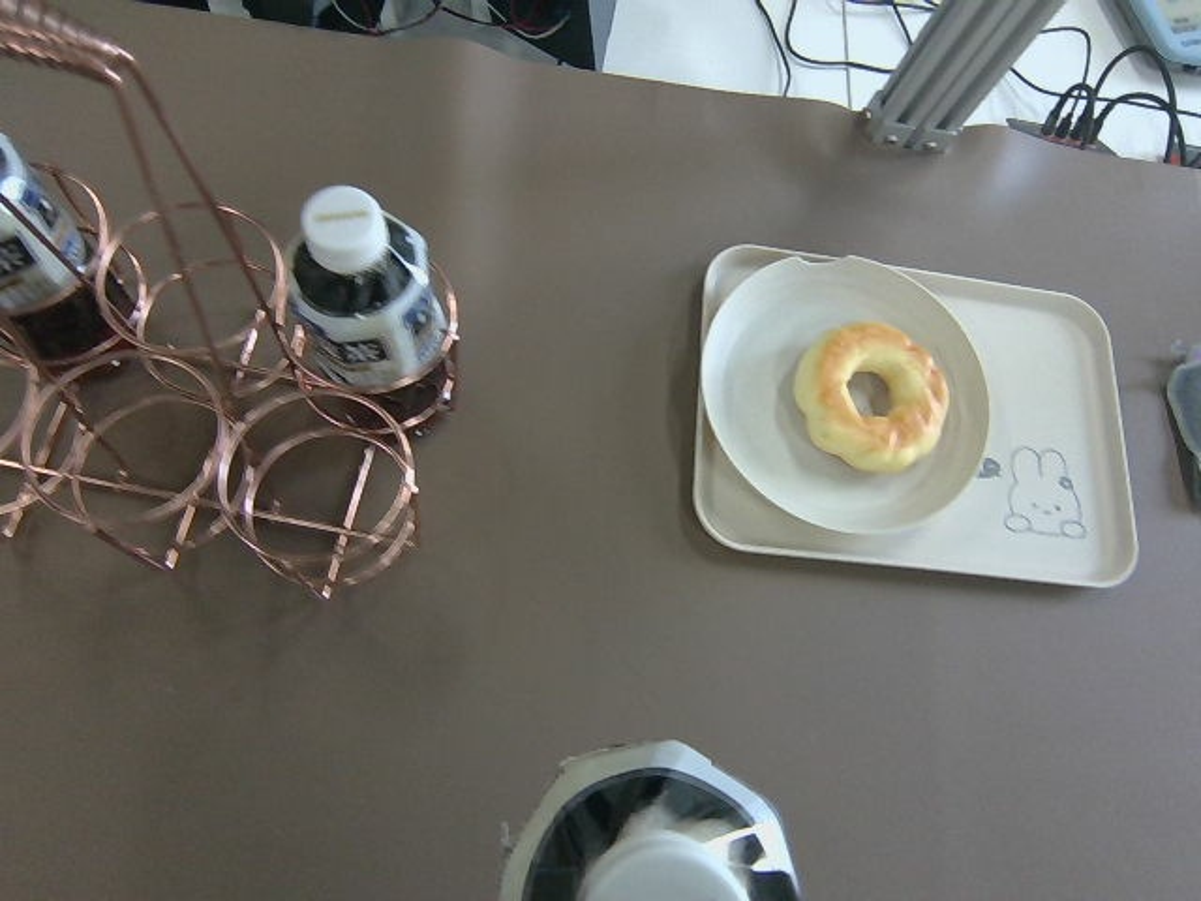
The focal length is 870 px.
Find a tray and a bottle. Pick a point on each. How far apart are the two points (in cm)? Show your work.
Tray: at (1044, 515), depth ≈ 58.8 cm
Bottle: at (364, 305), depth ≈ 36.1 cm
Offset across the image ≈ 40.9 cm
Depth offset = 58.8 − 36.1 = 22.7 cm
Distance = √(offset across the image² + depth offset²) = √(40.9² + 22.7²) = 46.8 cm
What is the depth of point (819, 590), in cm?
54.6
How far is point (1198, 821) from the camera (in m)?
0.538
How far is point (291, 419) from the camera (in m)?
0.526
